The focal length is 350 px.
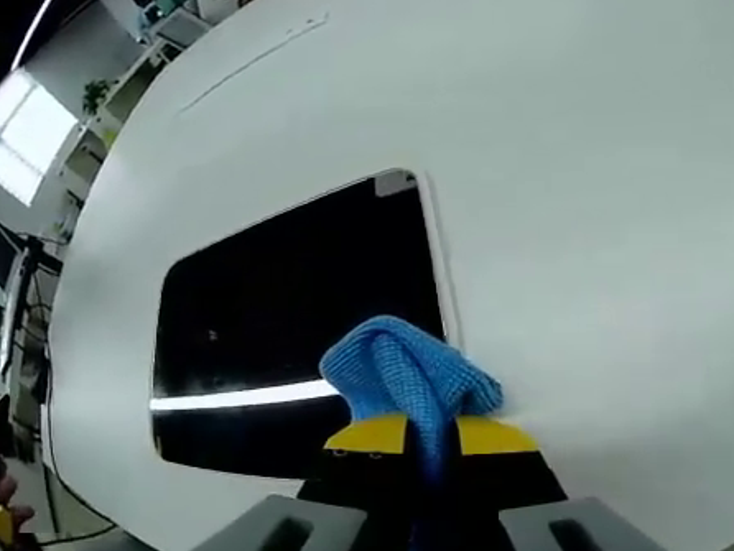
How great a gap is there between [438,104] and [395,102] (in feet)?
0.111

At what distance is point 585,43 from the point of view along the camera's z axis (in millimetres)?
176

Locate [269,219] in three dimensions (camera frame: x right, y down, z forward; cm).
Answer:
(-6.6, -3.7, 22.3)

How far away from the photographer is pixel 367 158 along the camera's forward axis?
0.211 m

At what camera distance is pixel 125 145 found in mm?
577

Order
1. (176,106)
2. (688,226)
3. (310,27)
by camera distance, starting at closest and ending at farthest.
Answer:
(688,226) → (310,27) → (176,106)

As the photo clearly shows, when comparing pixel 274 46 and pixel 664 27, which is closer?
pixel 664 27

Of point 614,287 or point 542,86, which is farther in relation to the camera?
point 542,86

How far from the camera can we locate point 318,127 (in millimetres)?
250

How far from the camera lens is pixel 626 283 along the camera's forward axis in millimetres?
119

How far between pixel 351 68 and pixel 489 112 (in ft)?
0.498

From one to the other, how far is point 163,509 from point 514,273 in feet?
0.947

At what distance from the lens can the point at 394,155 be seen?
0.664 ft

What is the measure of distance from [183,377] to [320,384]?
0.383 ft

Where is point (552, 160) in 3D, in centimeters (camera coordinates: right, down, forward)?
(9.6, -6.1, 15.6)

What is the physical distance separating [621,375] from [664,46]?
0.253 m

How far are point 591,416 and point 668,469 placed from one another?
46 millimetres

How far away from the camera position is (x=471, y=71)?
0.207 metres

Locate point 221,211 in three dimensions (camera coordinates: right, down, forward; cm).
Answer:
(-12.1, -5.1, 26.3)

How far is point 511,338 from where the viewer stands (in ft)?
0.442

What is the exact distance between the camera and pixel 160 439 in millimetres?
200

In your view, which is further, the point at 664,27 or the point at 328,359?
the point at 664,27

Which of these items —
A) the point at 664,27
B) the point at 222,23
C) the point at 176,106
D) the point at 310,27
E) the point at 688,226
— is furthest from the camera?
the point at 222,23
